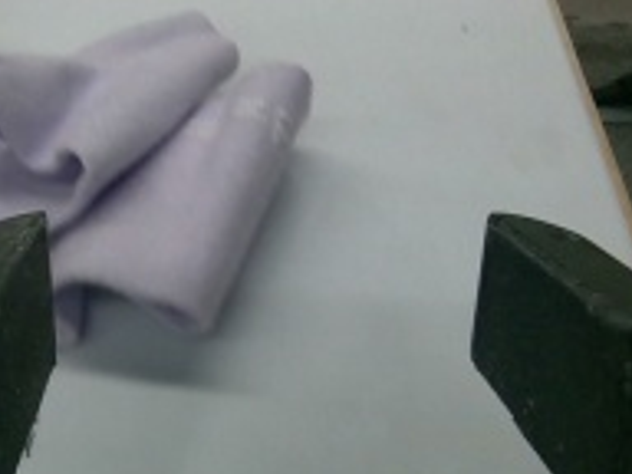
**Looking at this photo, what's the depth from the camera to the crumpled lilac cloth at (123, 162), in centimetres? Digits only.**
19.5

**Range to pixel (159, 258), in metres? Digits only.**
0.174

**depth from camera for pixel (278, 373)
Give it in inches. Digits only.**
6.8

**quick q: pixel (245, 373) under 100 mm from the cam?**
No

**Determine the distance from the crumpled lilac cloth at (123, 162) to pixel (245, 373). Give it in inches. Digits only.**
2.7

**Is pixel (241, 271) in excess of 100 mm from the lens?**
Yes

